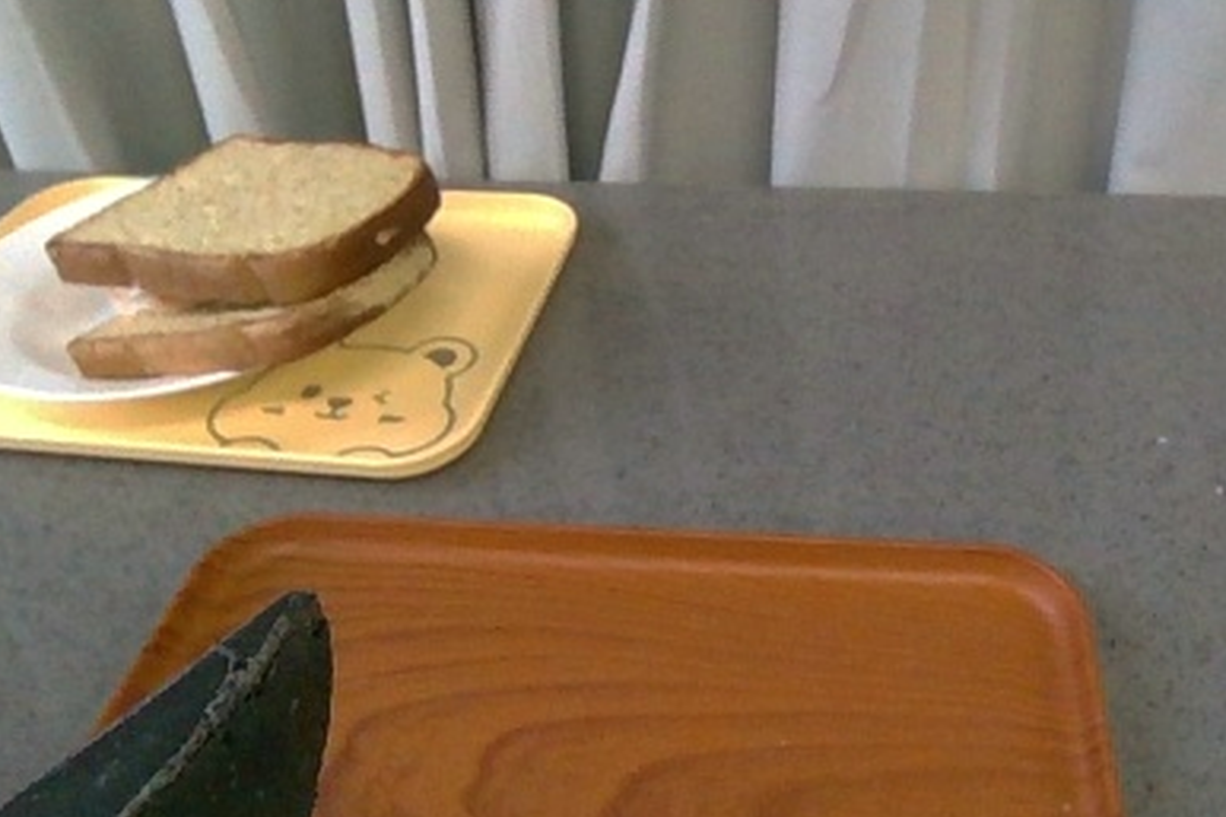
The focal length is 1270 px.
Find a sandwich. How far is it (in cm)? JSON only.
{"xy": [252, 255], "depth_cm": 49.9}
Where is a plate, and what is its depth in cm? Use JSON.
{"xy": [4, 319], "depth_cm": 57.2}
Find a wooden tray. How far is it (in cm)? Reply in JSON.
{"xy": [690, 812], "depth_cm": 36.7}
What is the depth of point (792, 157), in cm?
68.1
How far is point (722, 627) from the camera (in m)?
0.43
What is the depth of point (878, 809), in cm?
36.7
